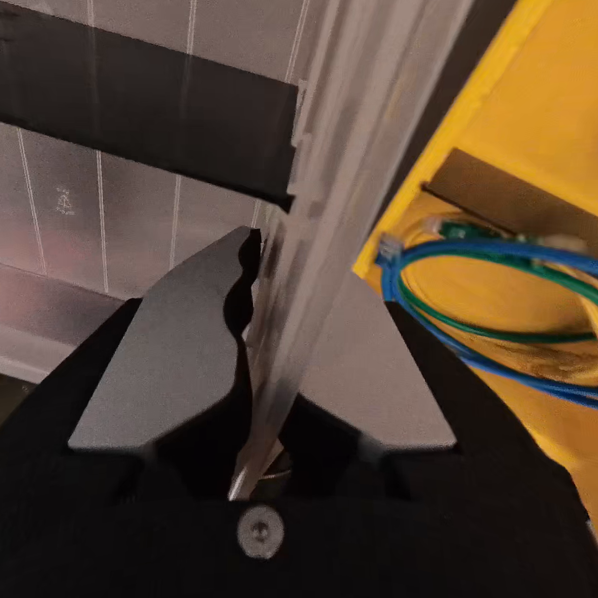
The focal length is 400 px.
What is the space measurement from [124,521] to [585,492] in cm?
32.9

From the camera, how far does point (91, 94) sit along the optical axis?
0.08 metres

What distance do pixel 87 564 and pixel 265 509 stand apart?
22 millimetres

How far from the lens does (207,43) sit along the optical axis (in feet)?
0.38

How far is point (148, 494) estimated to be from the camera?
0.06 m

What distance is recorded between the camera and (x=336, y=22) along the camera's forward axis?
0.10 m

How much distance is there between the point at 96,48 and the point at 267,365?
10.3 centimetres

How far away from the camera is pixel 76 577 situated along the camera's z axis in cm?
4.8

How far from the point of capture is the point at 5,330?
0.587 feet

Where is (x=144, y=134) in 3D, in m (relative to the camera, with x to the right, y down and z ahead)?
(-0.034, -0.036, 0.079)

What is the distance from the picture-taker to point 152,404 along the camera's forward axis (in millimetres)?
72

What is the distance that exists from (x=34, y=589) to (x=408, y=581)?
43 mm

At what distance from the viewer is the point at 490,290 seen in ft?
1.01

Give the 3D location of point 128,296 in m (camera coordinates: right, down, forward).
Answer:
(-0.094, -0.003, 0.207)

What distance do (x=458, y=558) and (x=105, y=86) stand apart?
0.11m

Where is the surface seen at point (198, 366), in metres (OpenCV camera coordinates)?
(-0.021, 0.013, 0.079)

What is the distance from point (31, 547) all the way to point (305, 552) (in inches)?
1.34

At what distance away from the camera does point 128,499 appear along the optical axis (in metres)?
0.06
